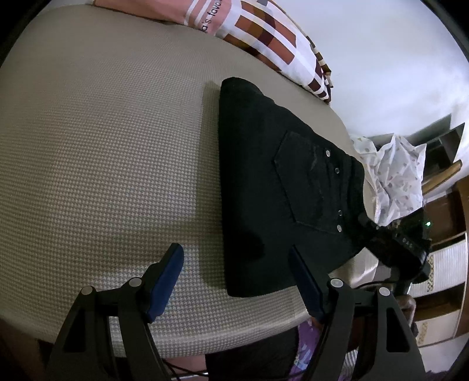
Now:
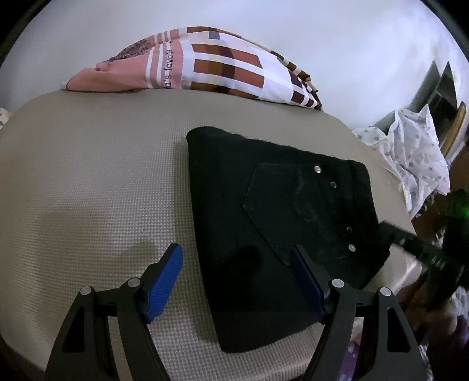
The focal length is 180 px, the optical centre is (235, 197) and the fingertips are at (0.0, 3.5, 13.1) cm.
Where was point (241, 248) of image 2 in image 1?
[264, 197]
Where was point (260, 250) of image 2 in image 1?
[281, 204]
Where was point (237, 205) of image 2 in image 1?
[269, 158]
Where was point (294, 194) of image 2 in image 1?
[310, 166]
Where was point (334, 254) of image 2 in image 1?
[326, 228]
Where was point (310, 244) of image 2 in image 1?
[313, 212]
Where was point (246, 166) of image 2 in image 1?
[277, 129]
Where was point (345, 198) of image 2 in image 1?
[342, 185]
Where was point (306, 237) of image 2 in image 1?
[312, 206]
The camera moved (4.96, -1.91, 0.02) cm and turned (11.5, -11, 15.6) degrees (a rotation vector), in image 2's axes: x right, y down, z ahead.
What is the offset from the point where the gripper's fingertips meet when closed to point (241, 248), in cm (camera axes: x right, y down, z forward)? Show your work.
Same point in image 1: (264, 197)
Lens distortion: small
Corrected for the turn = (264, 197) rotated by (-11.5, 11, -15.6) degrees = (305, 221)
Parallax in x = 305 − 241 = 64 px
Pixels from centre = 305 − 235 = 70 px
Depth = (focal length × move right − pixels from centre × move ahead) / parallax = (180 × 4.96 − 70 × 0.02) / 64 = (892.8 − 1.4) / 64 = 891.4 / 64 = 13.9 cm
Right of the camera = (x − centre x) × depth / focal length = (241 − 235) × 13.9 / 180 = 0.5 cm
Down from the camera = (y − centre y) × depth / focal length = (248 − 197) × 13.9 / 180 = 3.9 cm
From the fingertips = (right, down, depth) − fingertips = (0.5, 3.9, 13.9) − (0.0, 3.5, 13.1) = (0.5, 0.4, 0.8) cm
If I closed now, would that point be between the fingertips? maybe
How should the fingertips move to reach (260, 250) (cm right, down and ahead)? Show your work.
Same point in image 1: (281, 204)
Lens distortion: small
Corrected for the turn = (281, 204) rotated by (-11.5, 11, -15.6) degrees = (327, 223)
Parallax in x = 327 − 260 = 67 px
Pixels from centre = 327 − 235 = 92 px
Depth = (focal length × move right − pixels from centre × move ahead) / parallax = (180 × 4.96 − 92 × 0.02) / 67 = (892.8 − 1.84) / 67 = 890.96 / 67 = 13.3 cm
Right of the camera = (x − centre x) × depth / focal length = (260 − 235) × 13.3 / 180 = 1.8 cm
Down from the camera = (y − centre y) × depth / focal length = (250 − 197) × 13.3 / 180 = 3.9 cm
From the fingertips = (right, down, depth) − fingertips = (1.8, 3.9, 13.3) − (0.0, 3.5, 13.1) = (1.8, 0.4, 0.2) cm
If I closed now, would that point be between the fingertips? yes
